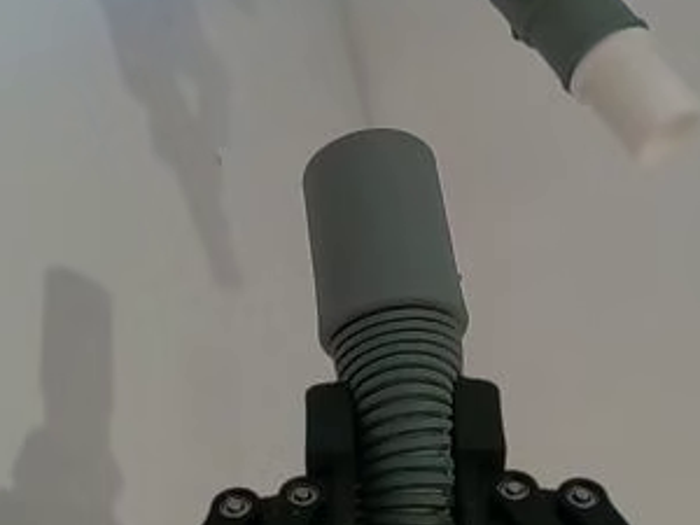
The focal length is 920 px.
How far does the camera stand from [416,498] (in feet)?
0.523

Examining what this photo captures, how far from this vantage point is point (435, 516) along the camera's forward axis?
15.8cm

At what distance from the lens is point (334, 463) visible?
6.28 inches

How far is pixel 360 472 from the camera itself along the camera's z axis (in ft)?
0.533

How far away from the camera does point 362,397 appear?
0.554ft

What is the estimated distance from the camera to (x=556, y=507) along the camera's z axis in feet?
0.491

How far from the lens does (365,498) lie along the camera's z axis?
16.1 cm

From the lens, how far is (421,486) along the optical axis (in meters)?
0.160

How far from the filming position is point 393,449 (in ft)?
0.535
